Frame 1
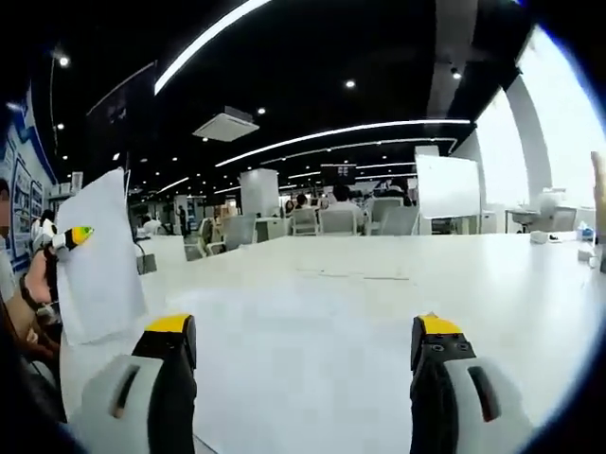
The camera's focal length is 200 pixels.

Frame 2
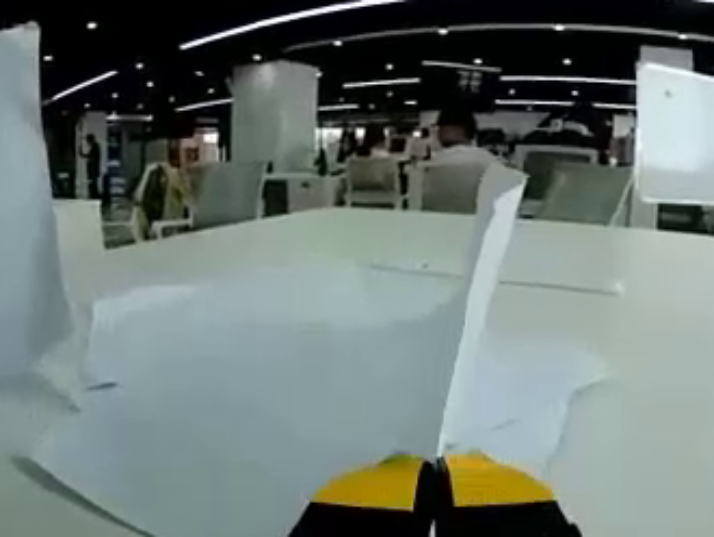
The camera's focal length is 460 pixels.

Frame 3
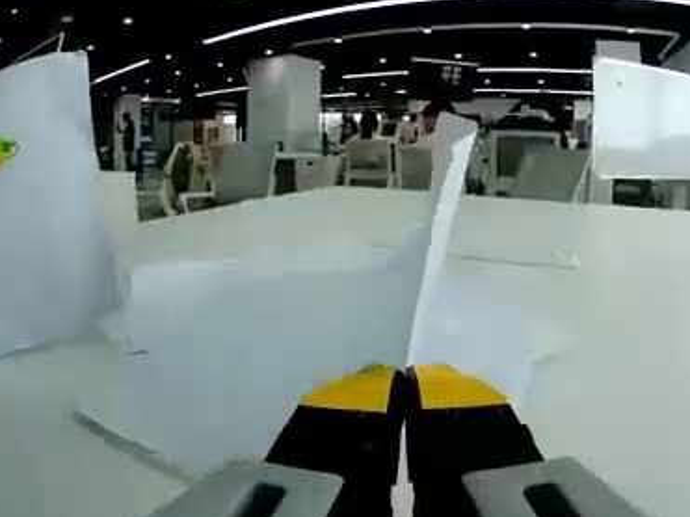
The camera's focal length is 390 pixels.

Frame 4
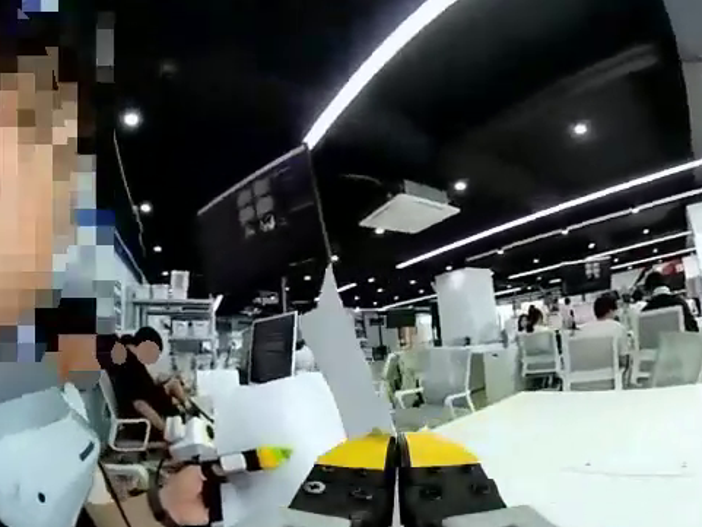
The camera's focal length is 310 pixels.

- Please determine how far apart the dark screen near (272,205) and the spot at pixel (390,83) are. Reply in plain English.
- Taking depth into account, the dark screen near (272,205) and the spot at pixel (390,83) are 186.2 centimeters apart.
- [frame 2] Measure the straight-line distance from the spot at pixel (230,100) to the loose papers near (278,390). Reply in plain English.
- Measured point to point, the spot at pixel (230,100) and the loose papers near (278,390) are 579.0 centimeters apart.
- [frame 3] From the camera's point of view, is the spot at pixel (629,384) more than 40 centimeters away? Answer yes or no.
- No
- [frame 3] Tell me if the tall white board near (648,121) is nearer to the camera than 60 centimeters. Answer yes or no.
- No
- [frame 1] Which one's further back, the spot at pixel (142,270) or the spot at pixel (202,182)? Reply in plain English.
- Of the pair the spot at pixel (142,270) and the spot at pixel (202,182), the one farther out is the spot at pixel (202,182).
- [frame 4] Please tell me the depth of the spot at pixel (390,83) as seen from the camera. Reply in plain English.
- The z-distance from the camera to the spot at pixel (390,83) is 217.2 centimeters.
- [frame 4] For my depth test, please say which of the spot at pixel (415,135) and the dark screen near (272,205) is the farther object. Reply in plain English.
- Given the spot at pixel (415,135) and the dark screen near (272,205), the farther one from the lens is the spot at pixel (415,135).
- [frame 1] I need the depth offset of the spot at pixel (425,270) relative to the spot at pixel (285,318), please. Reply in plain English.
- The spot at pixel (425,270) is farther from the camera than the spot at pixel (285,318) by 13.3 centimeters.
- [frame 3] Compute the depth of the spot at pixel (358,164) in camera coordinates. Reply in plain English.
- From where the picture was taken, the spot at pixel (358,164) is about 370.4 centimeters away.
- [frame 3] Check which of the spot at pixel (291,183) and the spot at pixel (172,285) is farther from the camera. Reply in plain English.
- Given the spot at pixel (291,183) and the spot at pixel (172,285), the farther one from the lens is the spot at pixel (291,183).
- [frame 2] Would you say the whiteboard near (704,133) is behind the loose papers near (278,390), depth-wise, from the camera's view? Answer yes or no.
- Yes
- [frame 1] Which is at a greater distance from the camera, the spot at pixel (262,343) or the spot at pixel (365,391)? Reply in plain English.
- As for the spot at pixel (262,343) and the spot at pixel (365,391), the farther away is the spot at pixel (262,343).
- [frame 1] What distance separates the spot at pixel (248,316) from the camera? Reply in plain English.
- The camera is separated from the spot at pixel (248,316) by 29.3 centimeters.
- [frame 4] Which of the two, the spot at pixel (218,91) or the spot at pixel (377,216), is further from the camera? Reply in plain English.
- Comparing the spot at pixel (377,216) and the spot at pixel (218,91), the more distant object is the spot at pixel (377,216).
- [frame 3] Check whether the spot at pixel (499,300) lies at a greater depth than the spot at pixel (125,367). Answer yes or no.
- Yes
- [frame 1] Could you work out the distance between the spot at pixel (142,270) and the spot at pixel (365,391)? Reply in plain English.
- Between the spot at pixel (142,270) and the spot at pixel (365,391), the distance is 207.7 centimeters.
